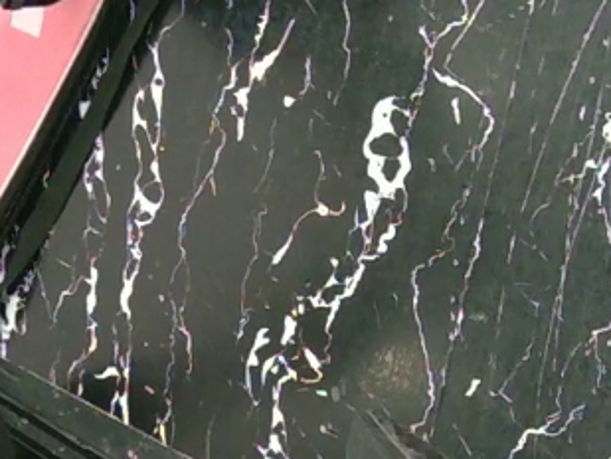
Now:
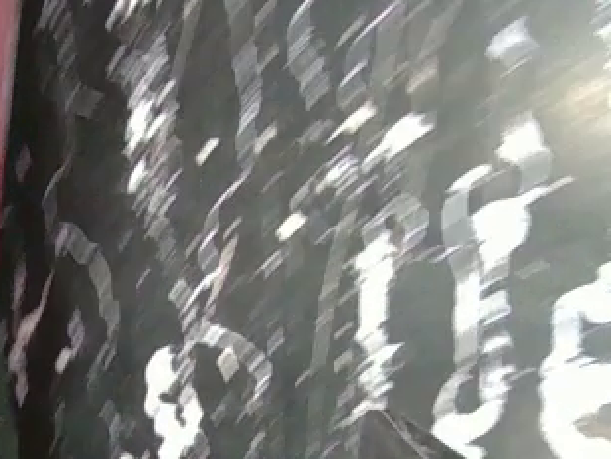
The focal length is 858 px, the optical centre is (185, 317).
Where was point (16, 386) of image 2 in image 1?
[237, 123]
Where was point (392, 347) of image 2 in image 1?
out of view
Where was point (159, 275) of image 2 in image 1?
[410, 13]
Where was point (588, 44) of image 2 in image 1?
out of view
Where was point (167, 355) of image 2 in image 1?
[397, 96]
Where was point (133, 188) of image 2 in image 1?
out of view
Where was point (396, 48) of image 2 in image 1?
out of view
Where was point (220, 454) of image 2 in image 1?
[426, 203]
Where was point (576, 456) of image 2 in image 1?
out of view
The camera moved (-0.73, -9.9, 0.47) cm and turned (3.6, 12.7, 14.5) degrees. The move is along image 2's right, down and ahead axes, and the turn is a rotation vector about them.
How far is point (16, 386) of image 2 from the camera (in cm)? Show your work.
Match in image 1: (237, 123)
Lens distortion: small
Corrected for the turn = (237, 123) rotated by (-3.6, -12.7, -14.5) degrees = (4, 193)
Shift in y = 193 - 386 = -193 px
Pixels from centre = 193 - 317 = -124 px
Depth = (focal length × move down - pixels from centre × move ahead) / shift = (858 × (-9.9) - (-124) × 0.47) / (-193) = (-8494.2 - (-58.28)) / (-193) = -8435.92 / (-193) = 43.7 cm
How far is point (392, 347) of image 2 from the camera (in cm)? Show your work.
Match in image 1: out of view, so can't triangulate
Estimated depth ≈ 32.6 cm
